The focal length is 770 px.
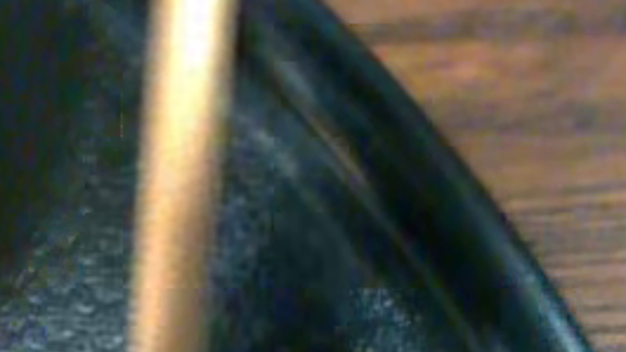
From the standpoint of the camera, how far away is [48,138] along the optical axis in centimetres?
9.1

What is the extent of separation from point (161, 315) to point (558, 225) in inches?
1.89

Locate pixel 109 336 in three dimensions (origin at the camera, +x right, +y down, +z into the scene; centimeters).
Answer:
(-2.6, 2.1, 9.5)

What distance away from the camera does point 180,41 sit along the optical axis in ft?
0.280

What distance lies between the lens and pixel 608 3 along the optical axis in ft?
0.281

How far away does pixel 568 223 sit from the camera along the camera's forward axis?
90mm

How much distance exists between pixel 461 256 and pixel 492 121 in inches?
0.62

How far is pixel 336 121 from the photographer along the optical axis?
0.280 ft

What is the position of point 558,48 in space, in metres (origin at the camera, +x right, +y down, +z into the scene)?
(0.027, -0.014, 0.087)

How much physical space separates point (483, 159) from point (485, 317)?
18mm

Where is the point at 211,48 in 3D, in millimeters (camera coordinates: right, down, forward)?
(-11, -14, 86)

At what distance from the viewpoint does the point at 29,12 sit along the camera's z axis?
89mm

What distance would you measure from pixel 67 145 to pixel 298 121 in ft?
0.092

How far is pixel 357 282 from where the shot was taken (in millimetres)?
90

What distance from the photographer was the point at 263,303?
0.091 metres

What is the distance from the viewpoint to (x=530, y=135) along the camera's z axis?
0.291ft

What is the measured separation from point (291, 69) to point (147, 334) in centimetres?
3.7
